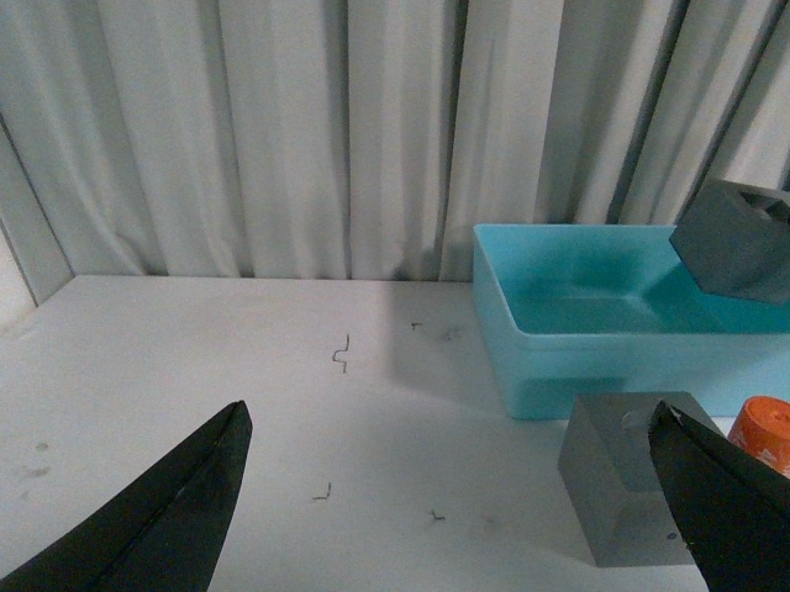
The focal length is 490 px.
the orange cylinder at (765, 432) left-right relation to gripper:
right
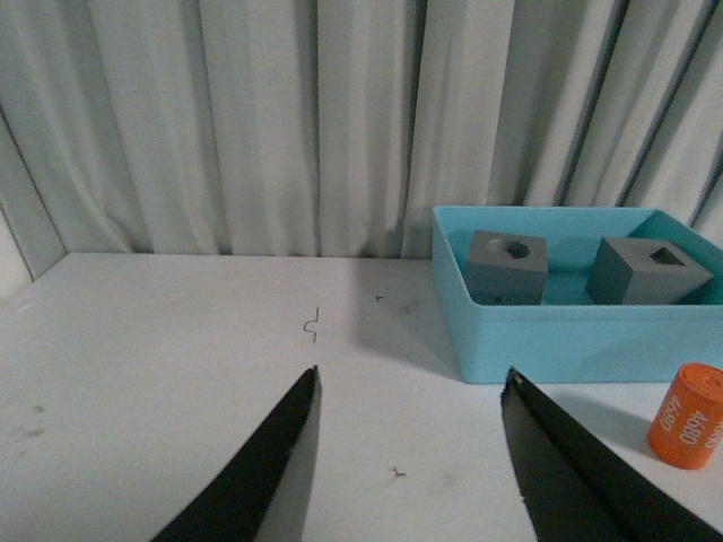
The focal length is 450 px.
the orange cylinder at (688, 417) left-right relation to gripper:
right
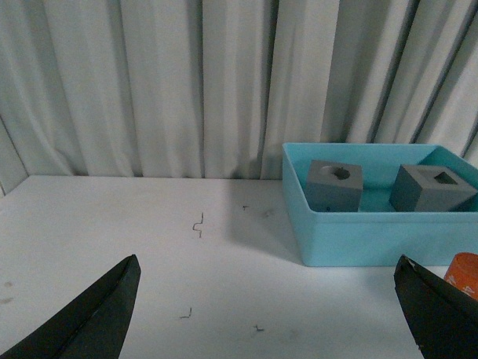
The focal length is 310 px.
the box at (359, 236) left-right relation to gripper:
right
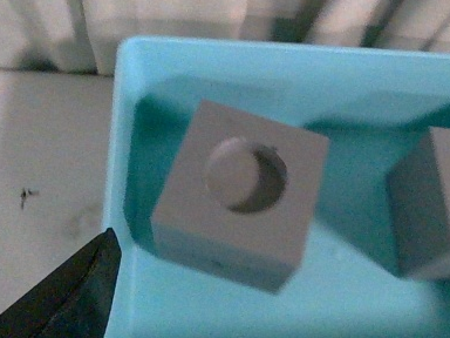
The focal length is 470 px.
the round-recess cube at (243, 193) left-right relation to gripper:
left
